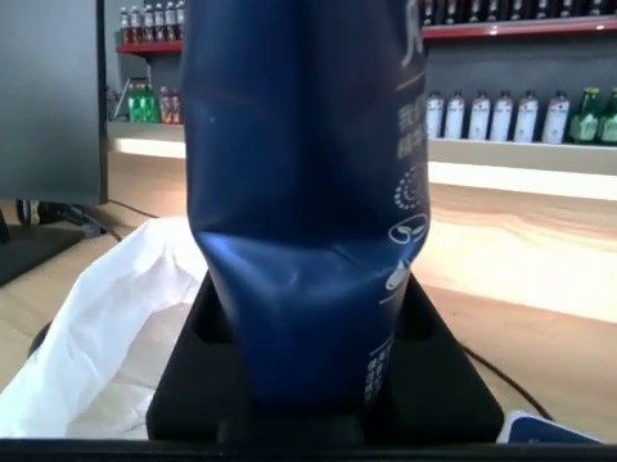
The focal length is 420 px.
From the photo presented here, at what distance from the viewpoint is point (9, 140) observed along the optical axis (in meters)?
0.527

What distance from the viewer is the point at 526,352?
437 mm

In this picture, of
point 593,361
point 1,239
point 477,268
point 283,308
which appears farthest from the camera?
point 1,239

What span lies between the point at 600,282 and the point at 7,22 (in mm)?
729

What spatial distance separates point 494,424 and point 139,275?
1.153 ft

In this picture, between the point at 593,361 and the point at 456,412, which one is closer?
the point at 456,412

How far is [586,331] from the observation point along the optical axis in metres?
0.471

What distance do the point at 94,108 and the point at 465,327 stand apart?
50.0 cm

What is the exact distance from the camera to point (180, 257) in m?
0.391

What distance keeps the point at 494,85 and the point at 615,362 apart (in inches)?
60.21

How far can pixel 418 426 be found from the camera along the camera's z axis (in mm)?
67

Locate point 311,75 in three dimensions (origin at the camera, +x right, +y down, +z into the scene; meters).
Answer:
(0.000, -0.017, 0.047)

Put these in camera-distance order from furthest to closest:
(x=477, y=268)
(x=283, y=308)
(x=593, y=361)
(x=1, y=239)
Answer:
(x=1, y=239)
(x=477, y=268)
(x=593, y=361)
(x=283, y=308)

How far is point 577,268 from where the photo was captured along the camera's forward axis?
0.484 meters

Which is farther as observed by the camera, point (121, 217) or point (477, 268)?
point (121, 217)

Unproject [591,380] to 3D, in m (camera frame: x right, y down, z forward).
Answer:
(0.253, 0.135, 0.402)

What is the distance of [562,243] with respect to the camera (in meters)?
0.480

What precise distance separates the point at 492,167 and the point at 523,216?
0.104 m

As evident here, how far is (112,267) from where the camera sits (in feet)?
1.126

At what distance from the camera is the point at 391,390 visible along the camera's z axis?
7.2cm

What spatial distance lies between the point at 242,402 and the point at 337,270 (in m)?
0.030

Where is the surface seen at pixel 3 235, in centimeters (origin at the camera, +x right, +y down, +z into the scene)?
(-48.6, 0.7, 63.0)

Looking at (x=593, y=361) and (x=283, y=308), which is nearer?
(x=283, y=308)
